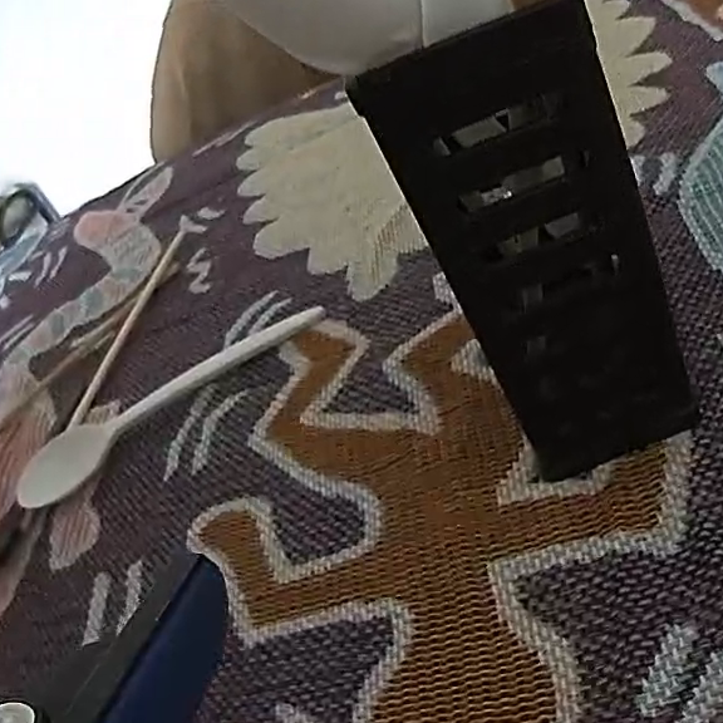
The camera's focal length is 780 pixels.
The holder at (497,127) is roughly 4.4 centimeters across.
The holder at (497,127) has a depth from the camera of 14.1 centimeters.
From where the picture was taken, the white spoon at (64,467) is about 28.8 centimeters away.
